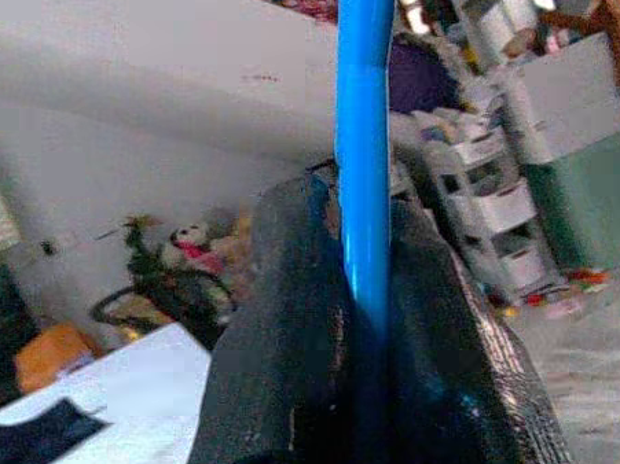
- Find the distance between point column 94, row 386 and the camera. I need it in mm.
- Roughly 970mm from the viewpoint.
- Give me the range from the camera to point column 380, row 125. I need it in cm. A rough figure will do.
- Around 8cm.
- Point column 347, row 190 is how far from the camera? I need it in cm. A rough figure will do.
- About 7cm from the camera.
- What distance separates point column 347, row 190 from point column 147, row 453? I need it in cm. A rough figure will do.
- That's roughly 63cm.
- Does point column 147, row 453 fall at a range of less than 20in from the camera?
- No
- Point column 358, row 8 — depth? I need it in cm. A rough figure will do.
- It's about 7cm away.
